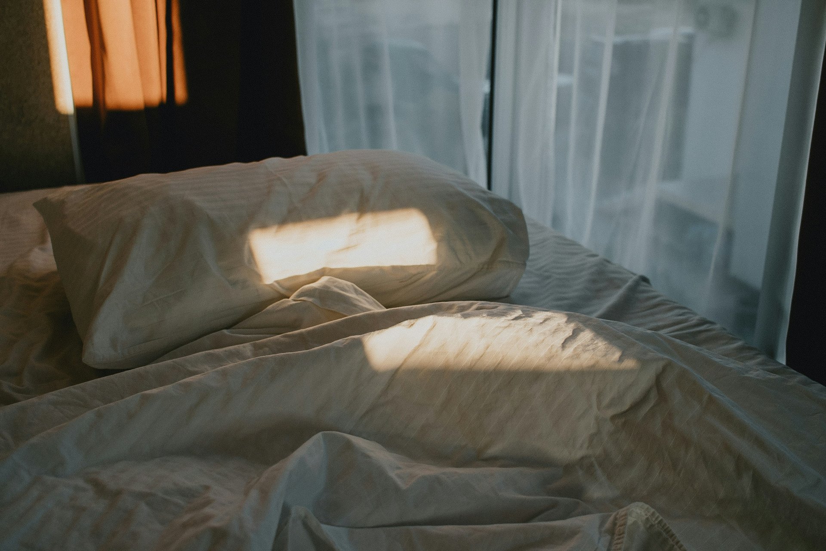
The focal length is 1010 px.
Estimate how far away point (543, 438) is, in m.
1.069
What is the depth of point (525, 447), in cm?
106.7
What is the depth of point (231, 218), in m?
1.357
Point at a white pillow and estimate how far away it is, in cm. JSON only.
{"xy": [272, 243], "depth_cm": 136.0}
